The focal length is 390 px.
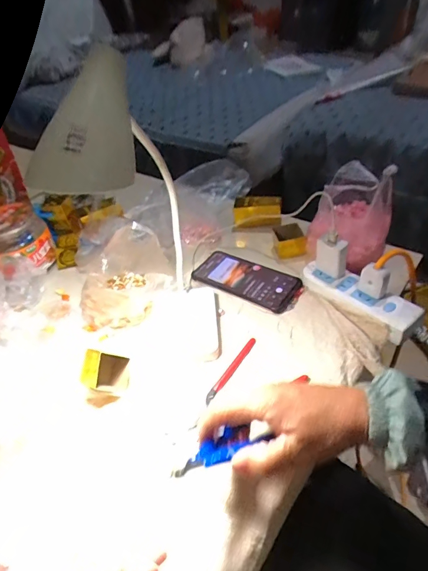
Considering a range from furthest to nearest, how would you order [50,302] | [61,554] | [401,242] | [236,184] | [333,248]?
[401,242], [236,184], [50,302], [333,248], [61,554]

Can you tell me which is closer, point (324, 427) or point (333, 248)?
point (324, 427)

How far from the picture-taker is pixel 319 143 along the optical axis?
4.029 ft

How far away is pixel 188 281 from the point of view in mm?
625

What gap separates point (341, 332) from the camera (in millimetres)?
508

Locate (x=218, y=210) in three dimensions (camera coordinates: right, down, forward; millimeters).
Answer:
(8, -140, 726)

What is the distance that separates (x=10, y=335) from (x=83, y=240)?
220 millimetres

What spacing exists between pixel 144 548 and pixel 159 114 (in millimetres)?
1263

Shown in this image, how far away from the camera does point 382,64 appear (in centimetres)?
127.7

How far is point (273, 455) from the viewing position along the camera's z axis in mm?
310

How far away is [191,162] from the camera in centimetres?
122.0

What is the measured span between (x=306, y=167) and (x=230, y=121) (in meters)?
0.290

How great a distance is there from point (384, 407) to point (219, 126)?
1129 millimetres

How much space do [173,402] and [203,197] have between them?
1.417ft

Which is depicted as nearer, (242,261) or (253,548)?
(253,548)

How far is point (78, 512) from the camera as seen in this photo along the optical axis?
0.392 m

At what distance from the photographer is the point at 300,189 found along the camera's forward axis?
52.93 inches

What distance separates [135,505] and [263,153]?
3.817 ft

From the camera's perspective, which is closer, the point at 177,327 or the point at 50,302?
the point at 177,327

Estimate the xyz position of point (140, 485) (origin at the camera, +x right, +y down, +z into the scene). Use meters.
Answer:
(-0.077, 0.208, 0.405)

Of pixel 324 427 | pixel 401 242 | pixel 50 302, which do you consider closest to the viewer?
pixel 324 427

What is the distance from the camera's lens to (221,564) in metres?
0.339

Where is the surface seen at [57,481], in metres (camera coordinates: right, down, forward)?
(-0.167, 0.209, 0.415)
